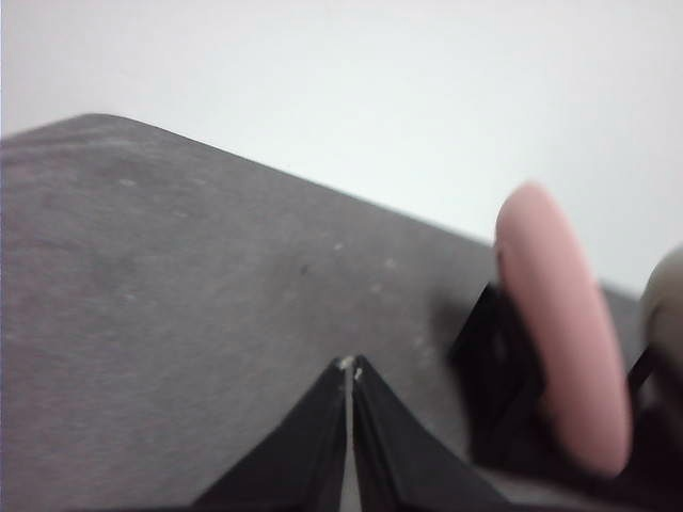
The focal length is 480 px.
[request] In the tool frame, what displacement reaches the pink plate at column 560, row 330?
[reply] 11.9 centimetres to the right, then 6.5 centimetres down, then 14.0 centimetres forward
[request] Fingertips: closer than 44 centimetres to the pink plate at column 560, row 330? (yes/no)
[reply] Yes
